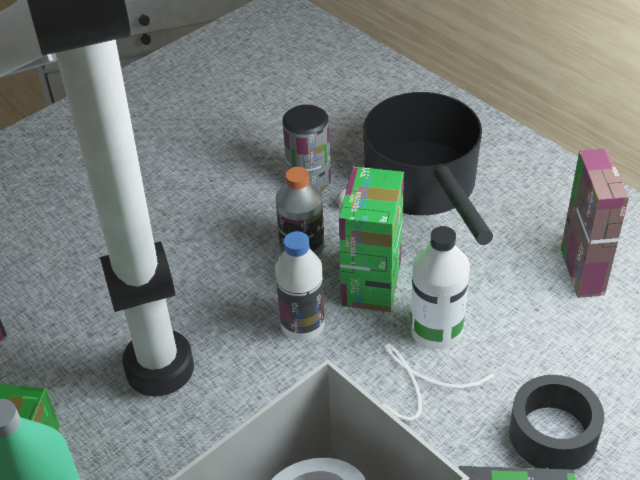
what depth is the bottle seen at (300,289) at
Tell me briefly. That's 126 cm.
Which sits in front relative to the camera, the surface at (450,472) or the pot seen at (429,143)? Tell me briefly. Closer: the surface at (450,472)
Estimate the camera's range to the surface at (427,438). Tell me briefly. The camera is 122 cm from the surface at (427,438).
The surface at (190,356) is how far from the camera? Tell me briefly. Roughly 128 cm from the viewpoint.
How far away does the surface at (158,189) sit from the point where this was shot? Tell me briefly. It's roughly 154 cm from the lens.
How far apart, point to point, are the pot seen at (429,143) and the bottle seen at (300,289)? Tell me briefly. Around 44 cm.
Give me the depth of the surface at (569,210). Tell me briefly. It's about 136 cm away.
